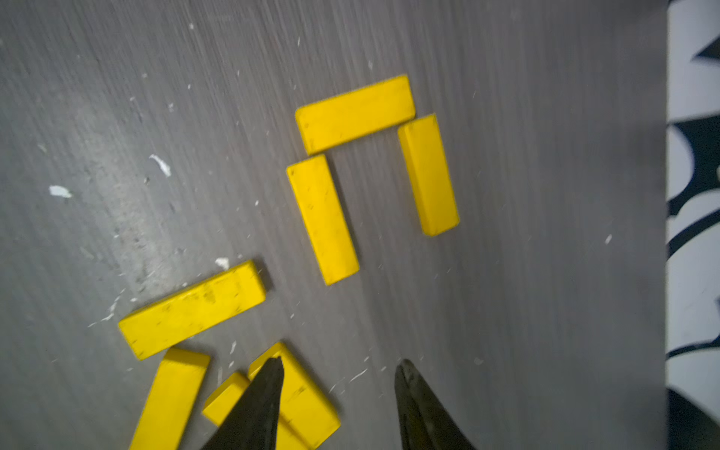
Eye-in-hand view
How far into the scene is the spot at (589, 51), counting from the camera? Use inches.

9.9 inches.

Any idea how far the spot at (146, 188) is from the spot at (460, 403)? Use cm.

33.3 centimetres.

